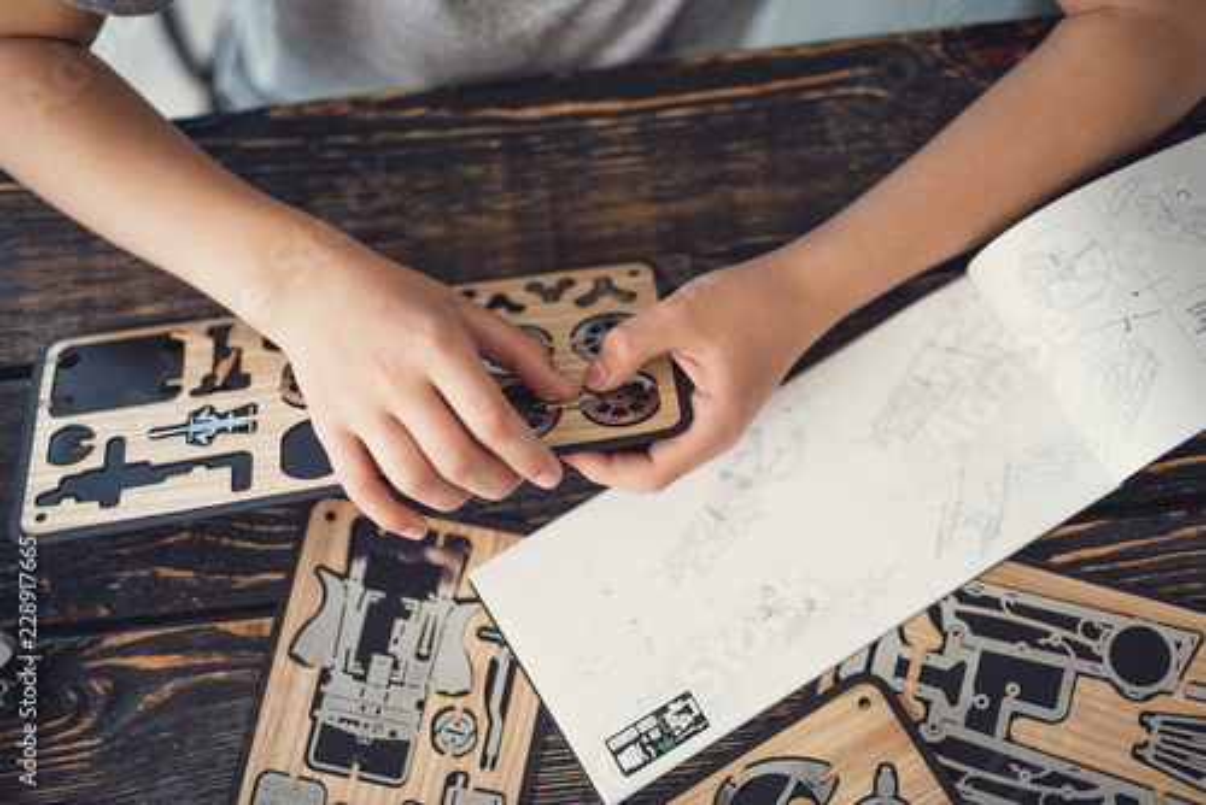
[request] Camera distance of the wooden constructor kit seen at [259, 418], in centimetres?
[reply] I'd estimate 42.6 centimetres.
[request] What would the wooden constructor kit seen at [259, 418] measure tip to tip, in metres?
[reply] Roughly 0.250 metres at its longest.
